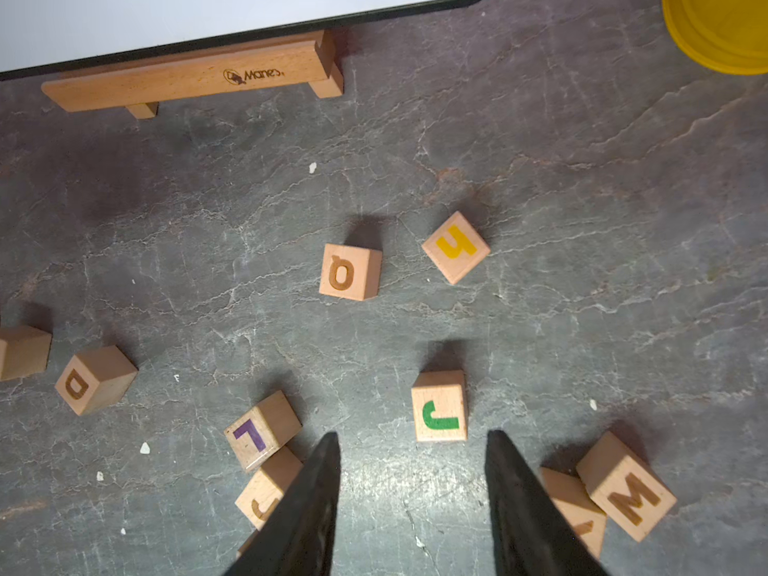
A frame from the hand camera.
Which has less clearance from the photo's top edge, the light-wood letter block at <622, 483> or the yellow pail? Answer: the yellow pail
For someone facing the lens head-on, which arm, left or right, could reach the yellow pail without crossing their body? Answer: left
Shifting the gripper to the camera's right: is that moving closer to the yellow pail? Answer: yes
